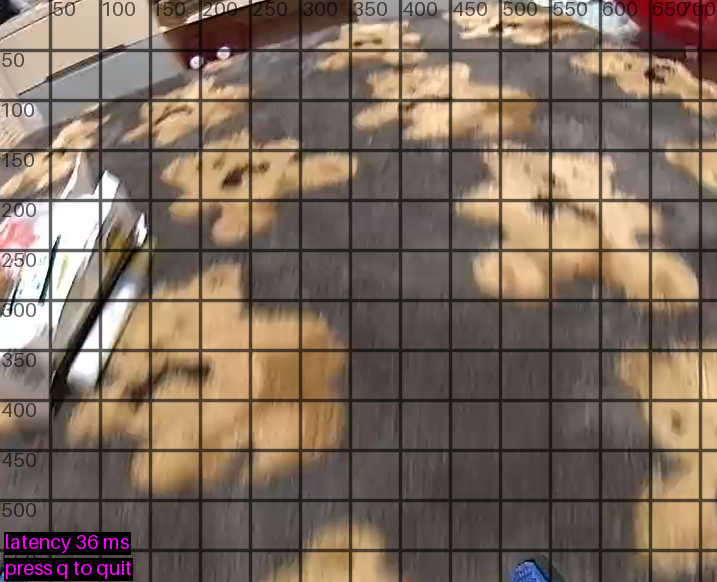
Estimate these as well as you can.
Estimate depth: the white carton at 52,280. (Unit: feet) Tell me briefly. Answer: Approximately 0.8 ft.
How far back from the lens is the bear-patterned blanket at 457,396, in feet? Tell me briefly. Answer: Depth: 0.7 ft.
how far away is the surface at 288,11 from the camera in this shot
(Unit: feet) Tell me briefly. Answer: About 5.0 ft from the camera.
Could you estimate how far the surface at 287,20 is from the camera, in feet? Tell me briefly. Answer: Around 5.1 ft.
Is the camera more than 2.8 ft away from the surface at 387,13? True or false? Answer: true
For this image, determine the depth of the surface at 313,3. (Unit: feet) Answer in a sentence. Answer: It's about 5.0 ft away.
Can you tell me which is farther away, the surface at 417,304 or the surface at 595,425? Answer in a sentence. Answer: The surface at 417,304, it's more distant.
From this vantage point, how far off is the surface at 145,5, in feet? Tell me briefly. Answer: 4.5 ft or so.
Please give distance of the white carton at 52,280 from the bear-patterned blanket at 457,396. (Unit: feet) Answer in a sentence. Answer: It's about 0.6 ft.
